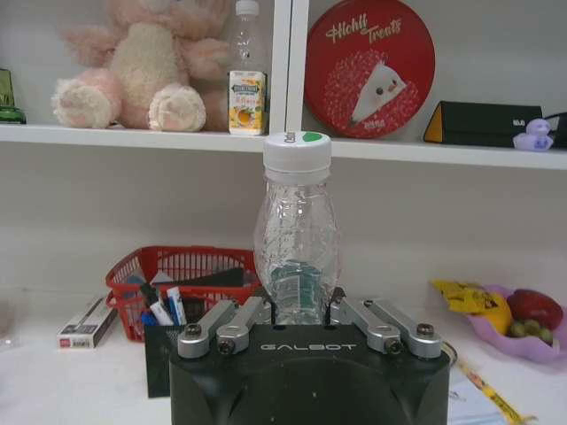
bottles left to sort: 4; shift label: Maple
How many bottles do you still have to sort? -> 4 bottles
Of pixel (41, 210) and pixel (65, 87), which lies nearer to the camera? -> pixel (65, 87)
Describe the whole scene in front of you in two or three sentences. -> My gripper is in front of a white table, with a clear, white-capped bottle upright at its jaws. Behind it are a red basket holding assorted items and a purple dish of fruit-like items with a yellow packet. A white shelf above holds a pink stuffed toy, a bottle with an orange picture on its label, a round red tin and a dark box.
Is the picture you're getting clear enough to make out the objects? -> Yes, the scene is evenly lit and the main objects are easy to make out, though the image is a little soft.
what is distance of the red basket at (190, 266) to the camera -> approx. 27.5 inches
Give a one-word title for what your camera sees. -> Bottle
